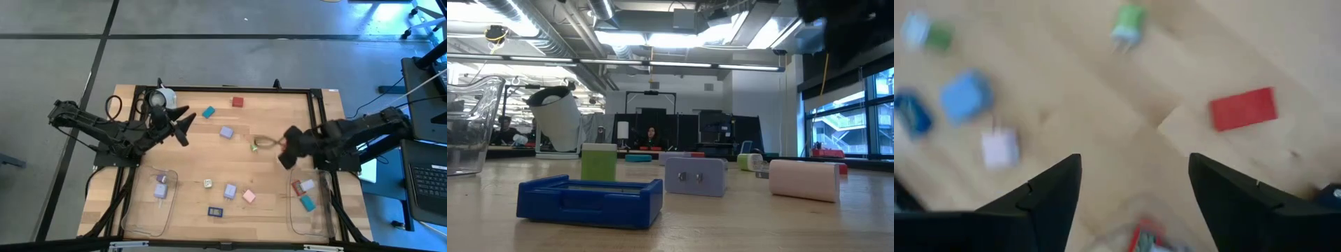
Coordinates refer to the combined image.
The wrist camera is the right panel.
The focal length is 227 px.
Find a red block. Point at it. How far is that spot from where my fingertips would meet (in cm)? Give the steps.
Where the fingertips would meet: pixel (1138, 163), depth ≈ 10.9 cm
Red block: pixel (1242, 108), depth ≈ 24.5 cm
Forward = object depth - fingertip depth = 24.5 - 10.9 = 13.6 cm
Right of the fingertips ≈ 12.7 cm
Down from the fingertips ≈ -3.5 cm
Straight-line distance = sqrt(forward^2 + right^2 + down^2) = sqrt(13.6^2 + 12.7^2 + (-3.5)^2) = 18.9 cm
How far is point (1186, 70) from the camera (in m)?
0.267
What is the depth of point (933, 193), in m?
0.347
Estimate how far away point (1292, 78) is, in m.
0.247
